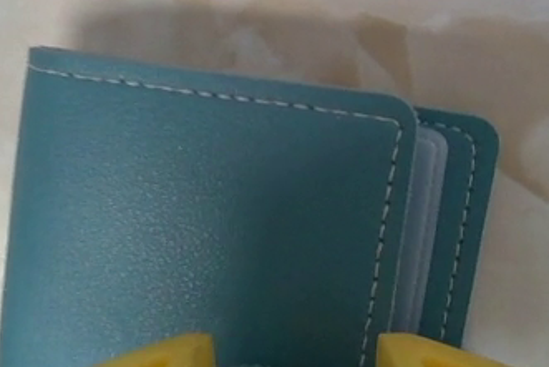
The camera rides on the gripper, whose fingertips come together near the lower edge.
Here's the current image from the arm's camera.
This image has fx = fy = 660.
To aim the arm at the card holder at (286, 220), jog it 1 mm left and 16 mm up.
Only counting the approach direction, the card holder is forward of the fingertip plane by 14 mm.
